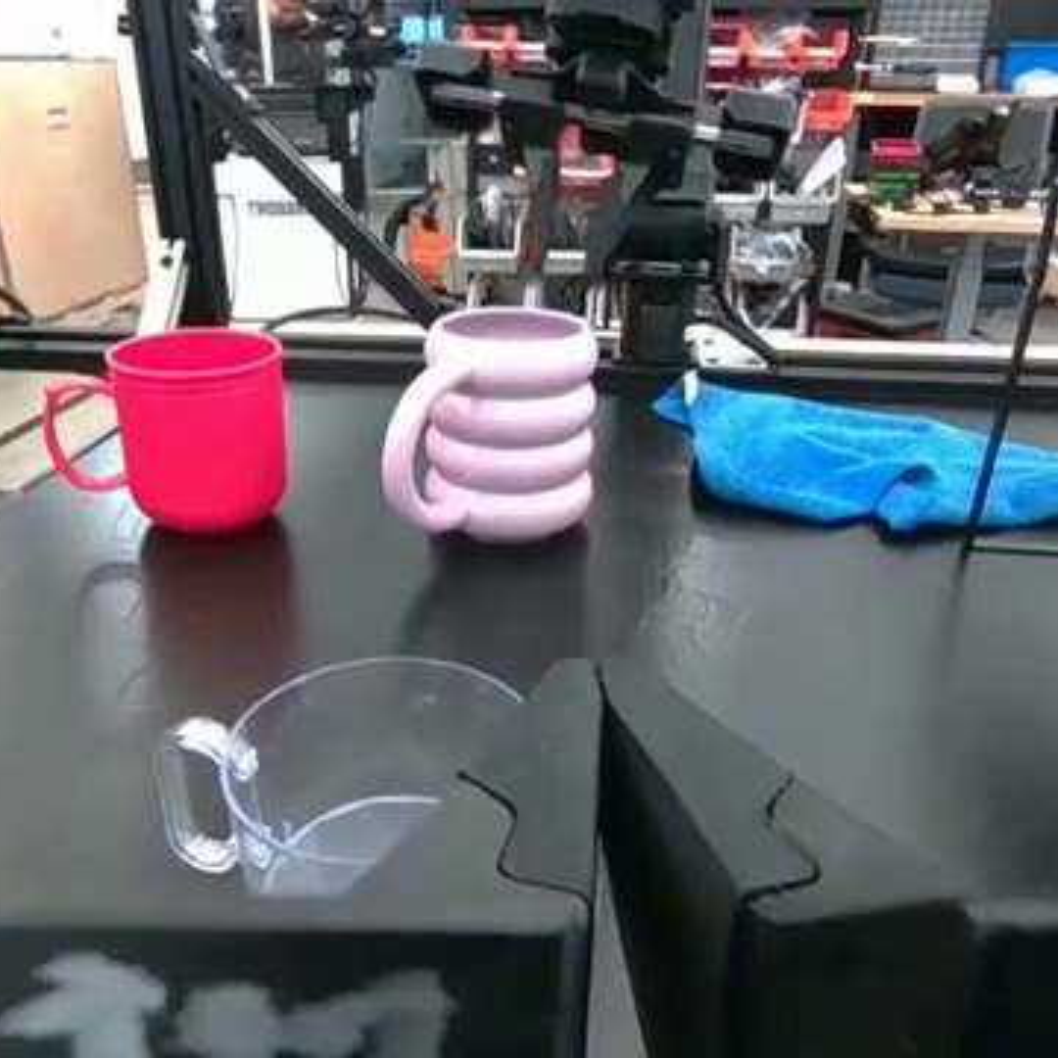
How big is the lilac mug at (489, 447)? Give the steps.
Actual size: about 12.0 cm
Edge pixels: (489, 310), (489, 539)
Apparent size = 539 - 310 = 229 px
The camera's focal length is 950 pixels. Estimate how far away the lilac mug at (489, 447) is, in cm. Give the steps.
Distance from the camera = focal length * actual size / apparent size = 950 * 12.0 / 229 = 49.8 cm
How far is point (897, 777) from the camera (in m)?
0.327
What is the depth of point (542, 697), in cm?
9.2
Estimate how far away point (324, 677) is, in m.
0.238
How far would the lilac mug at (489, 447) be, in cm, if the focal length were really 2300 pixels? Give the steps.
Distance from the camera = focal length * actual size / apparent size = 2300 * 12.0 / 229 = 120.5 cm
